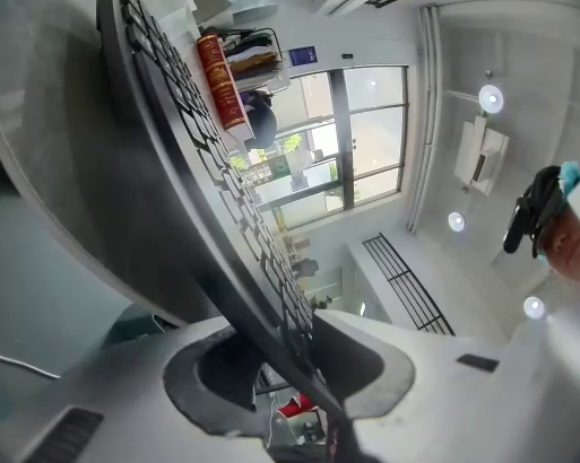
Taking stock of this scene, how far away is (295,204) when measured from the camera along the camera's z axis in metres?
4.10

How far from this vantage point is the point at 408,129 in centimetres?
340.1

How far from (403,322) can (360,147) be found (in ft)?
13.58

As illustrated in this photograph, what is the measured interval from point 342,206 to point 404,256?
2.28 metres

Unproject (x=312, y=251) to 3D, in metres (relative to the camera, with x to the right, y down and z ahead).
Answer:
(0.624, 0.549, 4.660)

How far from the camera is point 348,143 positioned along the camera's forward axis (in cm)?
345.3

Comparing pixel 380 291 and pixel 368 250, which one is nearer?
pixel 380 291

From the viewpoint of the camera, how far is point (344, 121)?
3138 millimetres

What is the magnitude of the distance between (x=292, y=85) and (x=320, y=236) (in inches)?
137.59

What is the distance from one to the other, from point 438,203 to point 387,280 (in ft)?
9.35

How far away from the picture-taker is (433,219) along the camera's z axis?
4476mm

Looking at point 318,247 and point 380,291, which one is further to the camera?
point 318,247

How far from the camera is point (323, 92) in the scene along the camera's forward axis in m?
2.72

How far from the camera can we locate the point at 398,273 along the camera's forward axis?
4.00 metres

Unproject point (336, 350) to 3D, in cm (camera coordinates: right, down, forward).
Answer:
(2.4, 6.1, 7.5)

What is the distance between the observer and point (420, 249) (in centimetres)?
426.0

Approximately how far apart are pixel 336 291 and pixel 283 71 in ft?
19.76

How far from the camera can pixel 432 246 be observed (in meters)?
4.19

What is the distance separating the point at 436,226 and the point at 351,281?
331.6 centimetres

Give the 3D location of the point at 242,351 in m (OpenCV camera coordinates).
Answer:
(-0.023, 0.059, 0.072)
